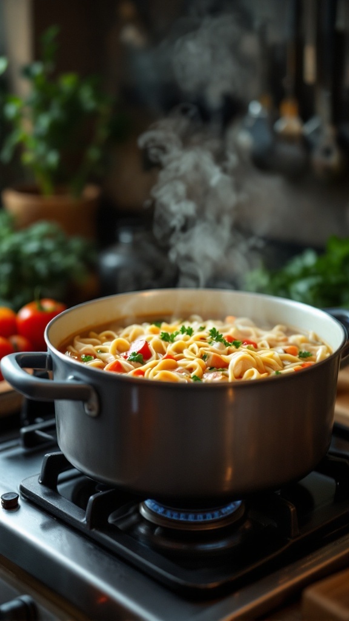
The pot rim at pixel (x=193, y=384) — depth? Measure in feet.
2.6 feet
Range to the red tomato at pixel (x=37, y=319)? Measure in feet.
4.2 feet
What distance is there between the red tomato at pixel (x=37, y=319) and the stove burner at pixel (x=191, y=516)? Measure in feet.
1.6 feet
